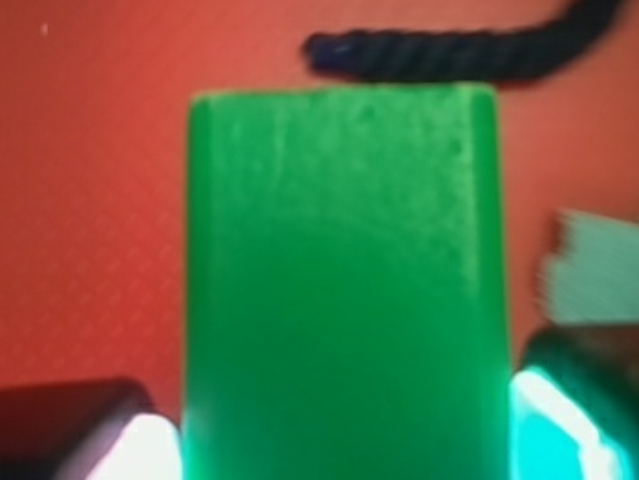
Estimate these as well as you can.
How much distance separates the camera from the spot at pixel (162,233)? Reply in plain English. That's 21.4 cm.
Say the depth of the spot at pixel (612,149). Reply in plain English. I'd say 20.1 cm.
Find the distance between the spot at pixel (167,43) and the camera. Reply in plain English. Estimated at 21.0 cm.
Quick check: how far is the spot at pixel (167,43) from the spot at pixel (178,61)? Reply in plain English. Somewhere around 0.8 cm.
